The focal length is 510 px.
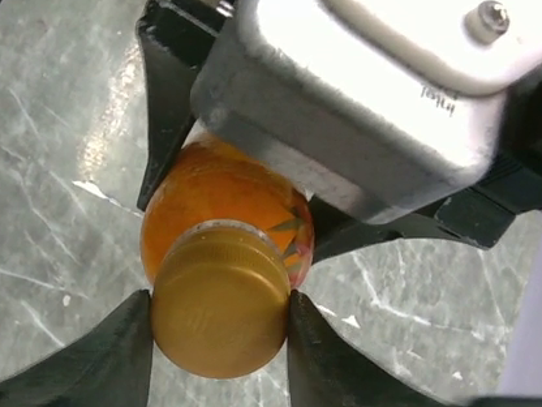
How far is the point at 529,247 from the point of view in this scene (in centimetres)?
73.2

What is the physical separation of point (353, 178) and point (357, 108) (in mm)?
16

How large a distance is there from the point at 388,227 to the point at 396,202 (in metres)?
0.09

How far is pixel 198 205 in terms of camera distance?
166 mm

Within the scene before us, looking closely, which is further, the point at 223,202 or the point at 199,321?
the point at 223,202

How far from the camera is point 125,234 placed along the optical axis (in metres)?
0.41

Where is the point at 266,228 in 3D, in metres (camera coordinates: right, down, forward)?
(-0.002, 0.008, 0.165)

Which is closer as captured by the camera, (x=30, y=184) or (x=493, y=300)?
(x=30, y=184)

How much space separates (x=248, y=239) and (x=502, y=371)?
66.4cm

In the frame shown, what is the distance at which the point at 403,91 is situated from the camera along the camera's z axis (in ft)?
0.23

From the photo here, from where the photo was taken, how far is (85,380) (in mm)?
80

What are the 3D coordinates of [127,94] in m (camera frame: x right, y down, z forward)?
(-0.116, -0.087, 0.413)

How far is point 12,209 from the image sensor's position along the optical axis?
360 millimetres

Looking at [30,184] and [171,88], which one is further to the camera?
[30,184]

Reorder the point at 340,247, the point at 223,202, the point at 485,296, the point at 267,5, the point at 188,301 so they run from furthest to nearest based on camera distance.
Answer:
the point at 485,296, the point at 340,247, the point at 223,202, the point at 188,301, the point at 267,5

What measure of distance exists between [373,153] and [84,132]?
358 mm

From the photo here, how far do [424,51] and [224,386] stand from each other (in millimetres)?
429

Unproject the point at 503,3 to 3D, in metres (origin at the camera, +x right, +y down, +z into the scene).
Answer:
(0.033, -0.028, 0.076)

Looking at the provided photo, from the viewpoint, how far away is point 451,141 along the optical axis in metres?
0.07

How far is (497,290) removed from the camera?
0.69m

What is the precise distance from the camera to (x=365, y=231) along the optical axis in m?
0.18

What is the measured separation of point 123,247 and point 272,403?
212mm

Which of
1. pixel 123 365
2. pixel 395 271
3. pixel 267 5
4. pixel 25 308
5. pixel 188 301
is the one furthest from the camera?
pixel 395 271
